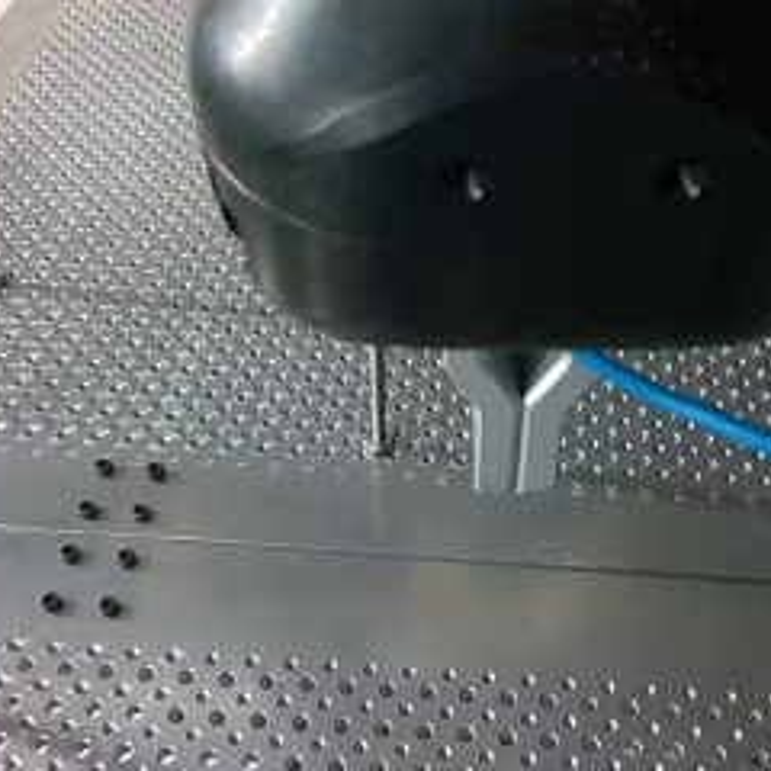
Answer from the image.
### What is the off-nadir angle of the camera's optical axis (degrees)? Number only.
44

